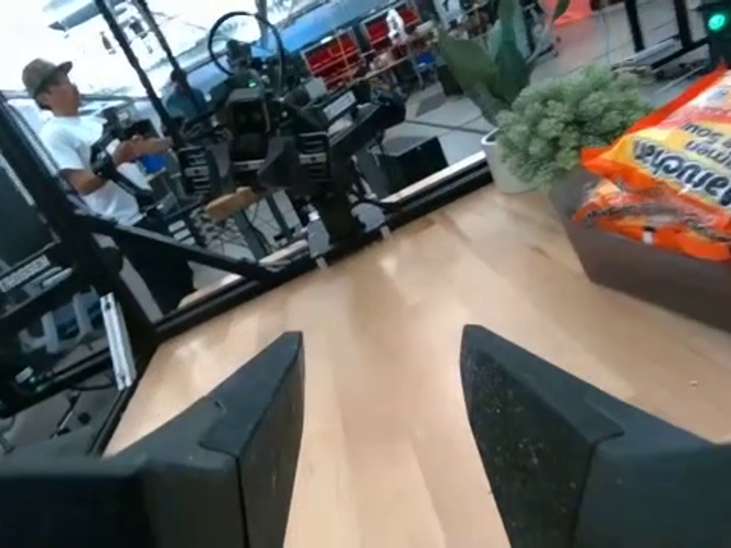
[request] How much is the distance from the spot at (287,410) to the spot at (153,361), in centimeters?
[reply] Close to 69.0 cm.
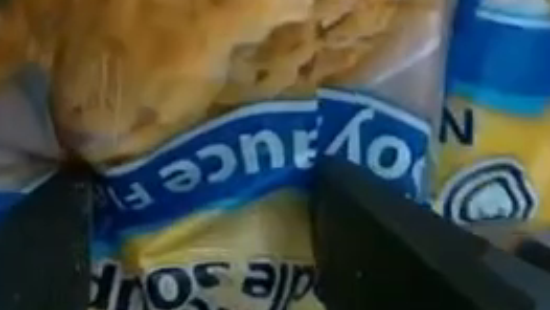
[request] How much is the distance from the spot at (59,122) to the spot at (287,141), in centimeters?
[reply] Close to 3.3 cm.
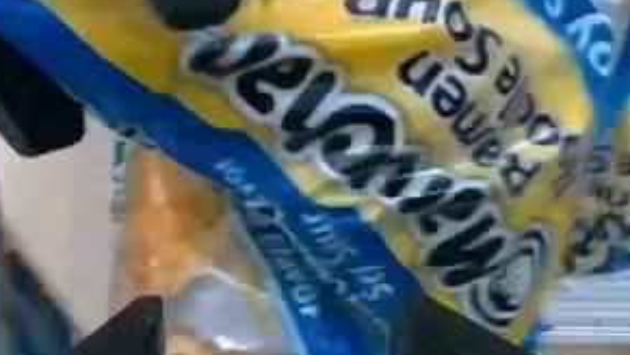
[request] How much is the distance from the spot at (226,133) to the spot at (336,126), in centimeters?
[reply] Close to 1.5 cm.
